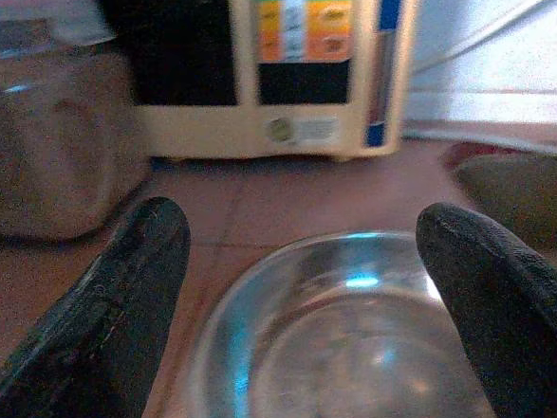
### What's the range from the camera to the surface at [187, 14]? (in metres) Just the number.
0.267

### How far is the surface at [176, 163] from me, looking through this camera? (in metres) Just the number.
0.344

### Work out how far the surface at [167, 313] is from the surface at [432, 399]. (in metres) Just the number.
0.133

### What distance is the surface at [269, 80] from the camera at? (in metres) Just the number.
0.286

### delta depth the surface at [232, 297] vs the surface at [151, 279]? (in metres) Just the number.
0.103

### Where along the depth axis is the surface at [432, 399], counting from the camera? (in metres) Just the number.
0.161

